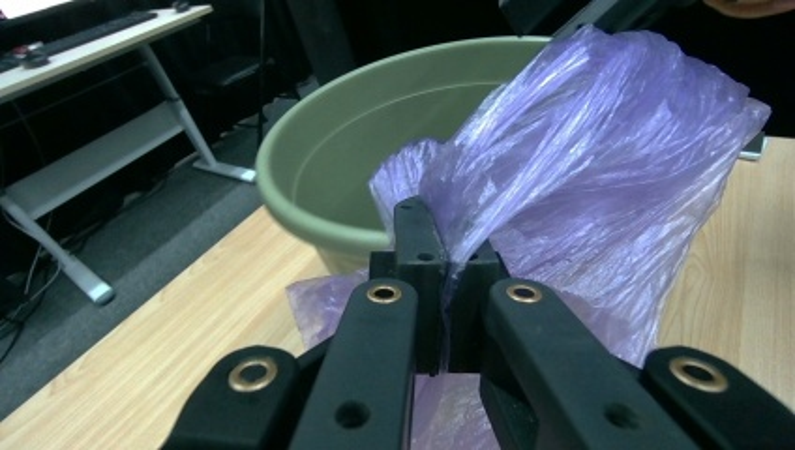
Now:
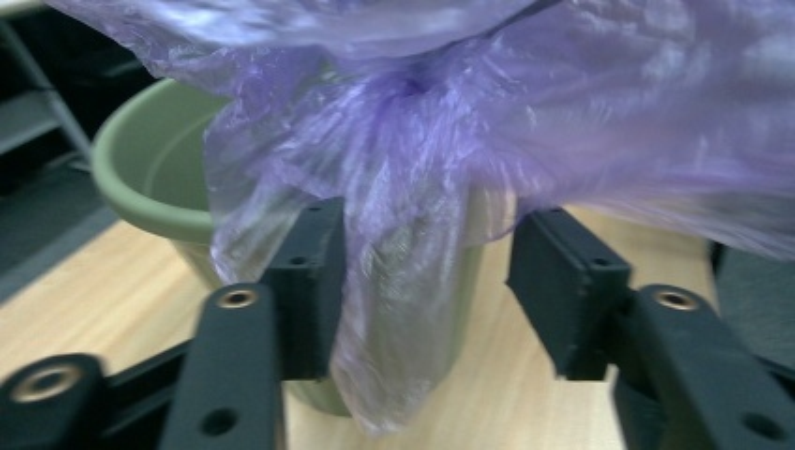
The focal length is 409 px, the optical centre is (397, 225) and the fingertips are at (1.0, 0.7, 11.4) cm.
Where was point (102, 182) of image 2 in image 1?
[266, 192]
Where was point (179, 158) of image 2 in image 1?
[314, 166]
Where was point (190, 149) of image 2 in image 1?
[323, 157]
